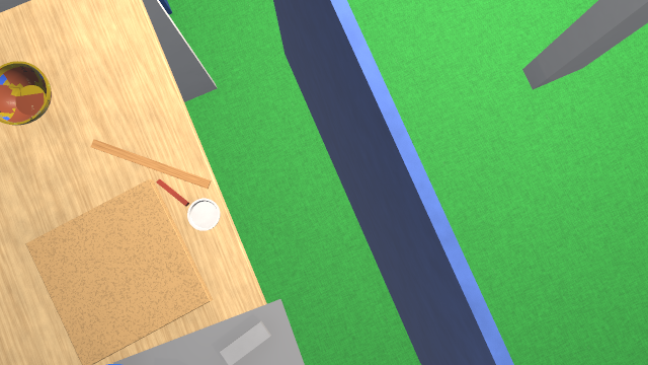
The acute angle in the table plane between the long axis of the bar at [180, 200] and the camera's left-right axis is 38°.
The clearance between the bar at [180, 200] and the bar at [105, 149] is 0.013 metres.
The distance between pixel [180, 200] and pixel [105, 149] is 0.171 metres.
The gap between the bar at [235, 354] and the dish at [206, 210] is 0.186 metres.
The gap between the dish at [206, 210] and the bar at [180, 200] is 0.006 metres.
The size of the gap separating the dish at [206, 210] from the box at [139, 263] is 0.025 metres.
